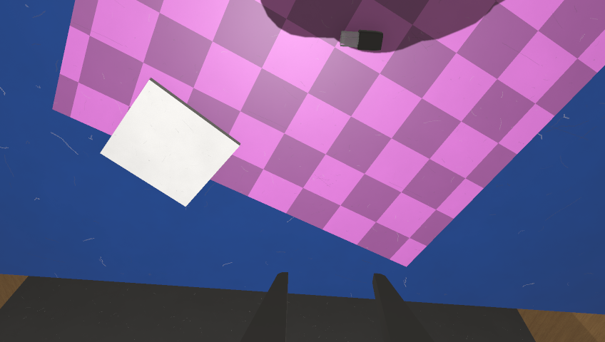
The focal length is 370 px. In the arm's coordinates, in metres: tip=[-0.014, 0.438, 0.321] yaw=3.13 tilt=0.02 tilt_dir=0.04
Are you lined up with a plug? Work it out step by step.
Plug: at (362, 40)
Going straight down, the gripper lands at: (316, 49)
Error right in the picture: about 0.038 m
Error up in the picture: about 0.011 m
Picture right, in the arm's axes = (cos(yaw), sin(yaw)) = (cos(3.13), sin(3.13)) = (-1.000, 0.012)
Picture up, in the arm's axes = (-sin(yaw), cos(yaw)) = (-0.012, -1.000)
Move = error right * picture right + error up * picture up = 0.038 * (-1.000, 0.012) + 0.011 * (-0.012, -1.000) = (-0.038, -0.011) m
Target = tip + move = (-0.014, 0.438) + (-0.038, -0.011) = (-0.052, 0.427) m
Distance to move = sqrt((-0.038)^2 + (-0.011)^2) = 0.040 m
Lined up (within 0.02 m)? 0.040 >= 0.02, so no
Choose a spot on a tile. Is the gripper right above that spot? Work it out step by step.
Tile: at (169, 144)
Going straight down, the gripper lands at: (316, 49)
Error right in the picture: about -0.146 m
Error up in the picture: about -0.098 m
Picture right, in the arm's axes = (cos(yaw), sin(yaw)) = (cos(3.13), sin(3.13)) = (-1.000, 0.012)
Picture up, in the arm's axes = (-sin(yaw), cos(yaw)) = (-0.012, -1.000)
Move = error right * picture right + error up * picture up = -0.146 * (-1.000, 0.012) + (-0.098) * (-0.012, -1.000) = (0.147, 0.096) m
Target = tip + move = (-0.014, 0.438) + (0.147, 0.096) = (0.133, 0.534) m
Distance to move = sqrt(0.147^2 + 0.096^2) = 0.176 m
Lined up (within 0.02 m)? 0.176 >= 0.02, so no
